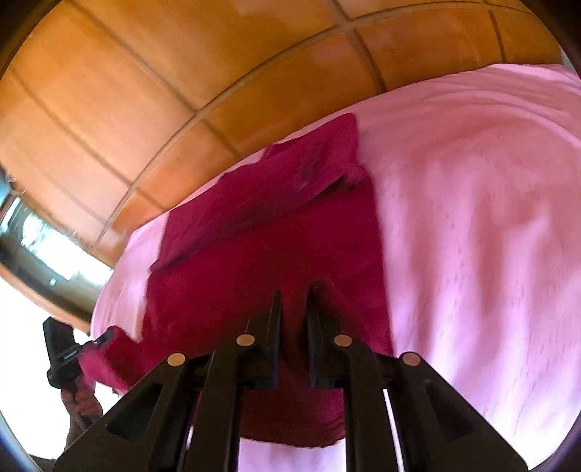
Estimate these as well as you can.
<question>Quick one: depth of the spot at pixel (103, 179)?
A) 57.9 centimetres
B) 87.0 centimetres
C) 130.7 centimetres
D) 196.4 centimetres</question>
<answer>A)</answer>
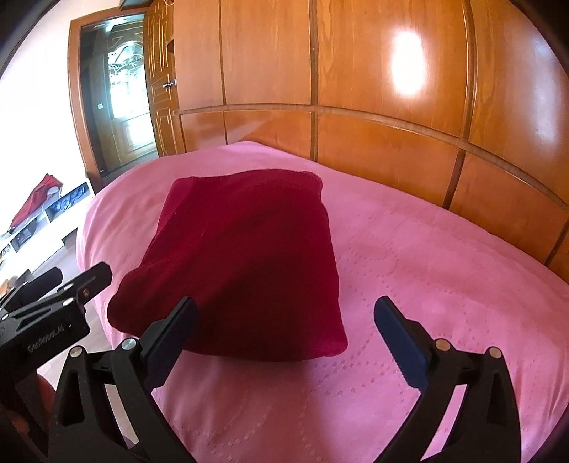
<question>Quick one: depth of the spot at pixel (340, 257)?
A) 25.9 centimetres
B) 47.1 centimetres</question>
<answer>A)</answer>
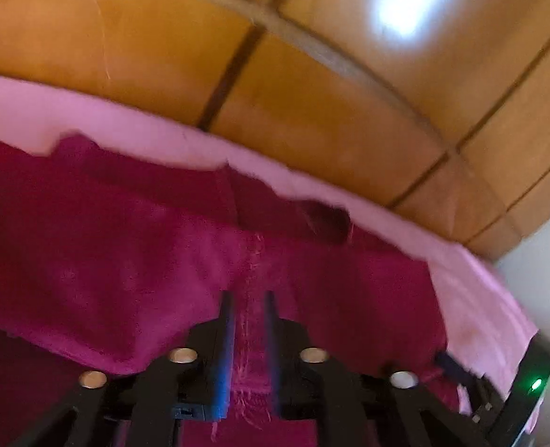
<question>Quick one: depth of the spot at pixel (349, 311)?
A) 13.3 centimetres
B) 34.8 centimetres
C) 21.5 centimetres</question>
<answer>C)</answer>
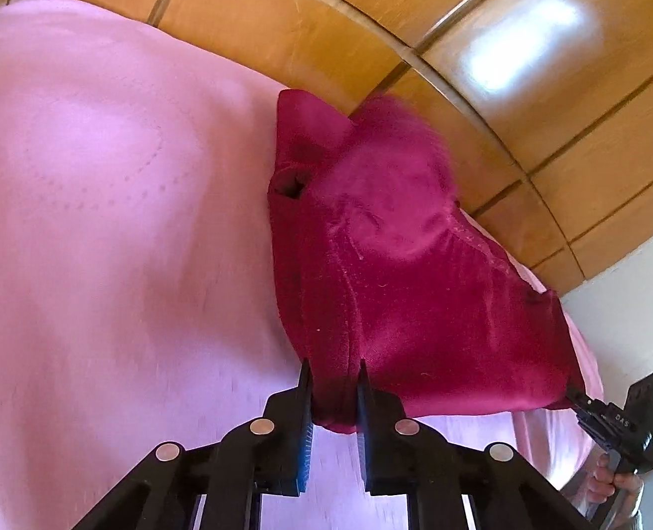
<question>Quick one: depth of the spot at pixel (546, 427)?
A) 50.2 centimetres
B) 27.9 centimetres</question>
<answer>B)</answer>
